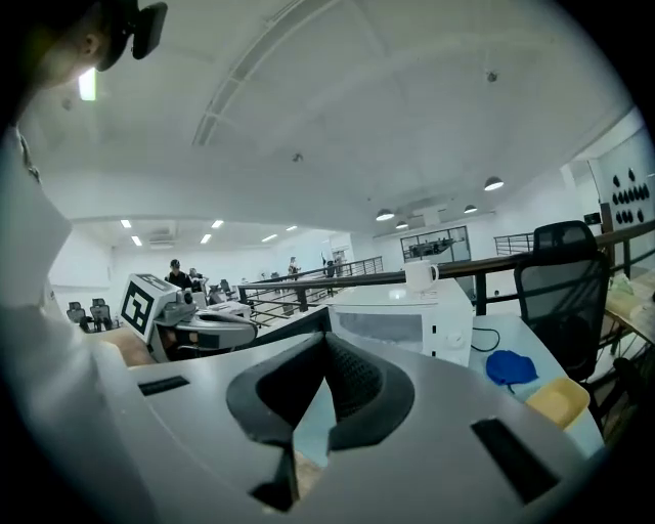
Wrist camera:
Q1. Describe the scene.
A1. A fisheye view from a gripper shows a bright, white-walled indoor workspace with dark railings and ceiling lights. A white microwave-like box with a mug on top sits ahead, with a black mesh chair, a blue item and a yellow container to the right. A few people are visible in the background, and part of someone's head is at the upper left.

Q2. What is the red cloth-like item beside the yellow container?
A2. It's blue, not red.

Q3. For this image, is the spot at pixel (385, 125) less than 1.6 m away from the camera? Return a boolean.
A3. false

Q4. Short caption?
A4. Gripper view of a bright white office

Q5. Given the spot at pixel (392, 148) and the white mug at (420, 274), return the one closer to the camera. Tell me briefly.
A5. The white mug at (420, 274) is the nearer one.

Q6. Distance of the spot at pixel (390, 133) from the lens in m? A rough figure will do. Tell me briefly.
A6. The depth is 2.3 m.

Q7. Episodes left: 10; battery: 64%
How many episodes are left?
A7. 10 episodes

